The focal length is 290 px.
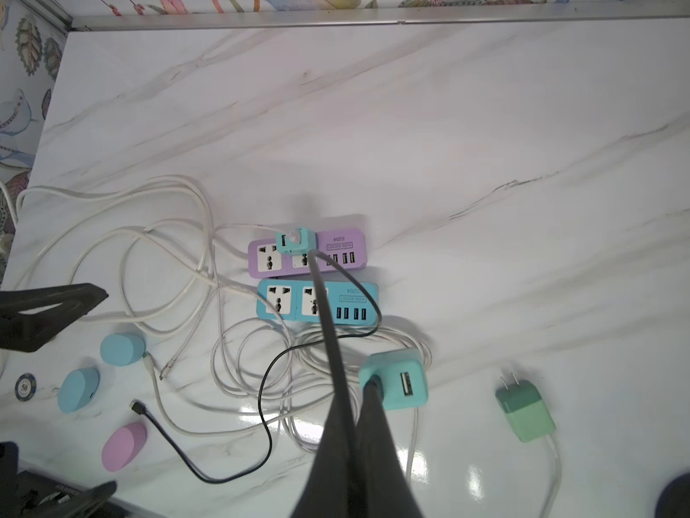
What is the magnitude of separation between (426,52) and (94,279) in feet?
2.02

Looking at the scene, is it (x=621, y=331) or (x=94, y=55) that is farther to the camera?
(x=94, y=55)

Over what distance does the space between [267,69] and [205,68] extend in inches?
4.54

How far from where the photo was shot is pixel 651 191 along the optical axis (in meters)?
0.34

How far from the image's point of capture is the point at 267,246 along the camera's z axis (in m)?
0.39

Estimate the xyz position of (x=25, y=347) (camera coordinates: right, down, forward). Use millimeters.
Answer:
(-195, 50, 177)

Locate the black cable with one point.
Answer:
(270, 435)

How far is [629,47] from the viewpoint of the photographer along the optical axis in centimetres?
36.4

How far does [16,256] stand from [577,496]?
0.89m

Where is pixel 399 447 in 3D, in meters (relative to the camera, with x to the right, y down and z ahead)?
(0.067, 0.215, 0.364)

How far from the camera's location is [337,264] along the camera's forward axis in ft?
1.21

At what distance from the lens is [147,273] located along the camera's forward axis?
1.487 feet

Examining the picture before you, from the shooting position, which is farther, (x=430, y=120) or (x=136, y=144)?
(x=136, y=144)

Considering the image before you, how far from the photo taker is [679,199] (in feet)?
1.11

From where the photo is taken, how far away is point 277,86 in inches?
17.67

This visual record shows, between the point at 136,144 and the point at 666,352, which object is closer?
the point at 666,352

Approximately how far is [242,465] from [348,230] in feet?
1.06

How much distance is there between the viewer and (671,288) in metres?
0.33
